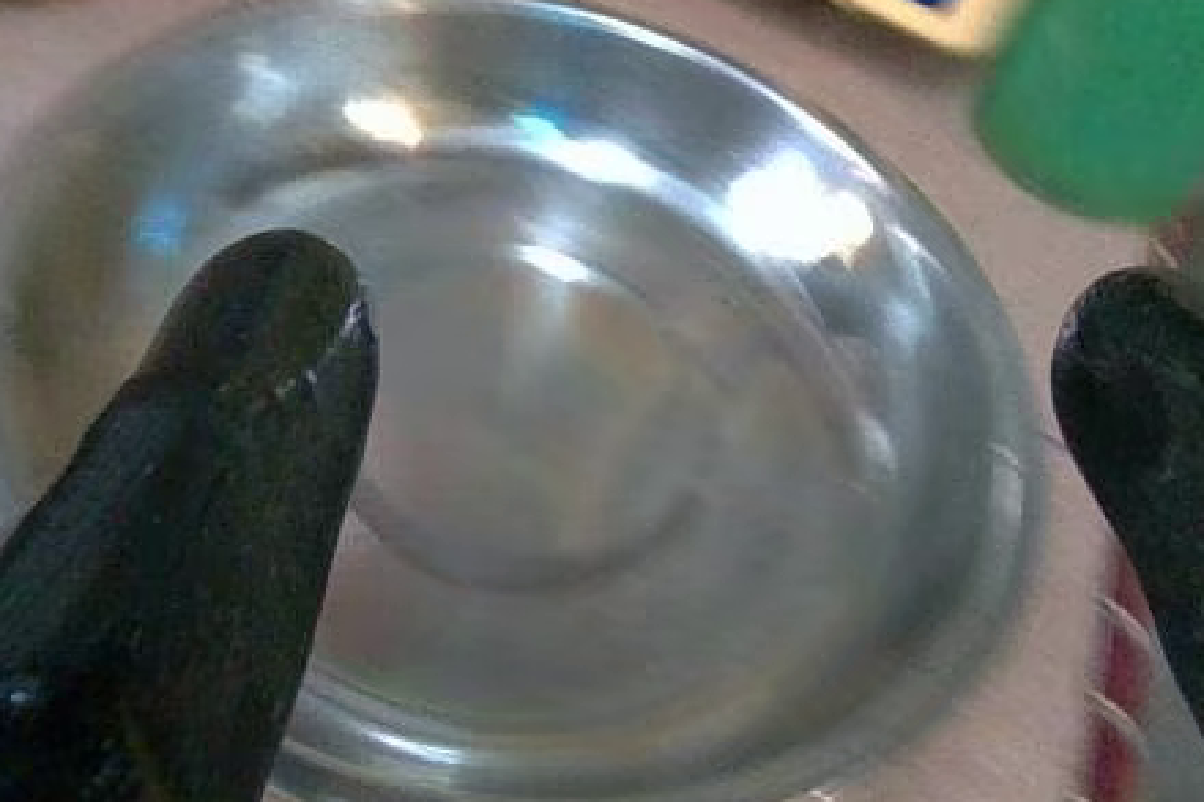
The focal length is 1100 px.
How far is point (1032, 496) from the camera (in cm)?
18.1
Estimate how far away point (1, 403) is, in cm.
14.5
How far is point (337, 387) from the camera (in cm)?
8.8
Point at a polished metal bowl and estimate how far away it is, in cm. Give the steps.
Position in the image: (690, 526)
Opposite edges: (172, 42), (862, 768)
Size in the image = √((862 − 172)² + (768 − 42)²) = 1002 px
Real size ≈ 16.0 cm
Distance from the camera = focal length × real size ÷ size in the image = 1100 × 16.0 ÷ 1002 = 17.6 cm
